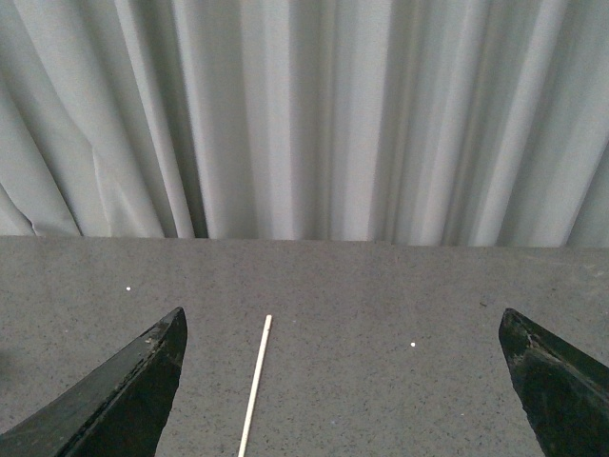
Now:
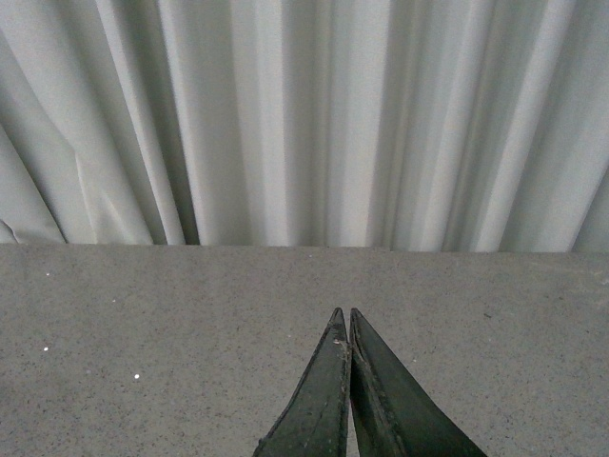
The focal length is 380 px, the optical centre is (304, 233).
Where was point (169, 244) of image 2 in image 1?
[180, 237]
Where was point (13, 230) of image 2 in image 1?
[33, 223]
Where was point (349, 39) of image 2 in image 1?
[352, 42]
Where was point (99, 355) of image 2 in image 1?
[116, 337]
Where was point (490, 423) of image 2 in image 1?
[482, 400]
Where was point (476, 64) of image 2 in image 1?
[472, 65]
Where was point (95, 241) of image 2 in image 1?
[109, 234]
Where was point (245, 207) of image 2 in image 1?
[253, 202]
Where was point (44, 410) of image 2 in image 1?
[67, 385]
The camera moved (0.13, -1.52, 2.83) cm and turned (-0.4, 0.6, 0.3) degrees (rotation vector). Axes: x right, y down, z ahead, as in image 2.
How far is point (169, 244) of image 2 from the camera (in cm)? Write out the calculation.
In image 1: (180, 237)
Lens distortion: small
With the camera's turn undone = (180, 237) rotated by (0.4, -0.6, -0.3) degrees = (176, 235)
Disparity in y = 235 - 244 = -9 px, too small to triangulate
Depth ≈ 65.7 cm
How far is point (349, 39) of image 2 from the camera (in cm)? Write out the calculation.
In image 1: (352, 42)
Lens distortion: small
With the camera's turn undone = (352, 42) rotated by (0.4, -0.6, -0.3) degrees = (347, 39)
Disparity in x = 347 - 349 = -2 px, too small to triangulate
Depth ≈ 50.6 cm
